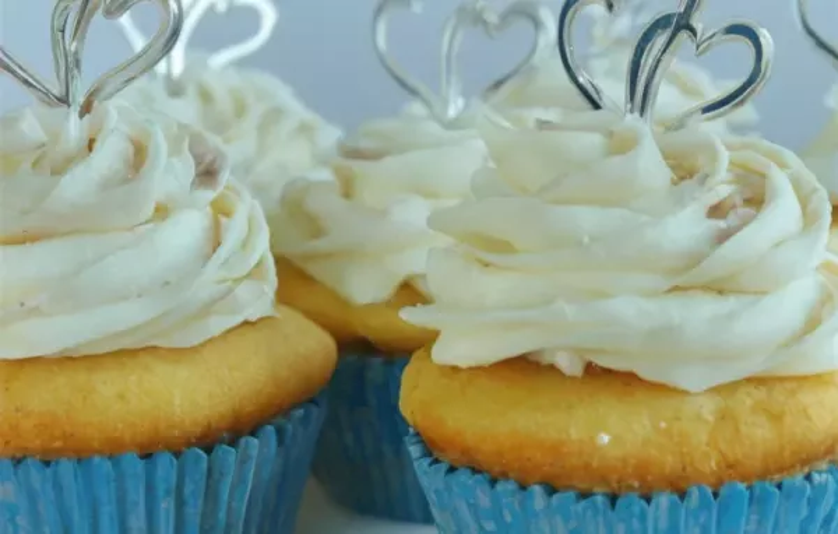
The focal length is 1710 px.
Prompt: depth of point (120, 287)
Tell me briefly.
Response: Point (120, 287) sits about 27.9 cm away.

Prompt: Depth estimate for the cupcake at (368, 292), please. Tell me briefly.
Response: Somewhere near 31.8 cm.

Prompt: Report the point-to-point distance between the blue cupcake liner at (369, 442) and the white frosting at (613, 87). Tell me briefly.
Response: Looks like 11.0 cm.

